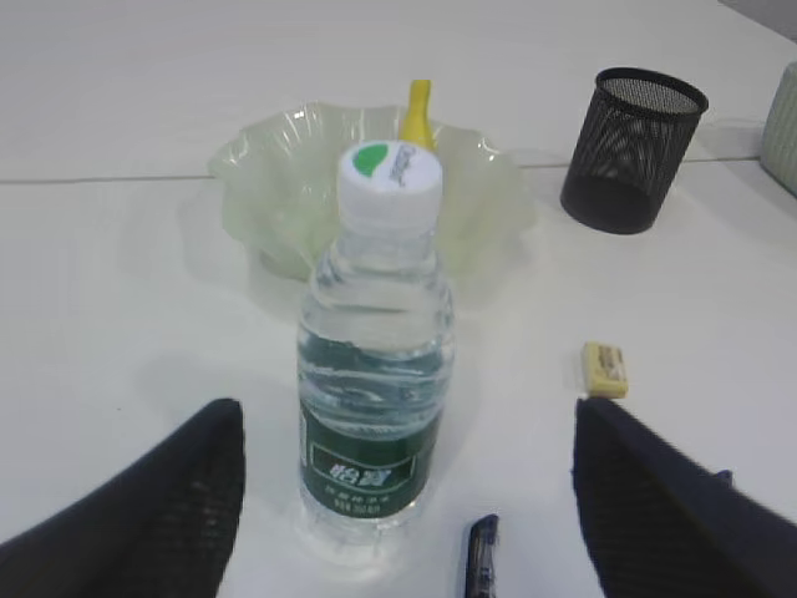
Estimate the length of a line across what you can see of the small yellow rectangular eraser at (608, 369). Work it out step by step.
True size ≈ 2.4 cm
Edges: (582, 372), (624, 368)
Size in the image = √((624 − 582)² + (372 − 368)²) = 42 px
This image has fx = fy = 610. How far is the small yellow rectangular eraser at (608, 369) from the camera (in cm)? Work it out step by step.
Distance = focal length × true size / size in the image = 610 × 2.4 / 42 = 34.9 cm
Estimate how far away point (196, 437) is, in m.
0.099
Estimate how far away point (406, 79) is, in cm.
69.9
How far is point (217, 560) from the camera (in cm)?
10.5
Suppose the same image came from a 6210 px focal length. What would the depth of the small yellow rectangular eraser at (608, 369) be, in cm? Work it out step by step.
Distance = focal length × true size / size in the image = 6210 × 2.4 / 42 = 354.9 cm
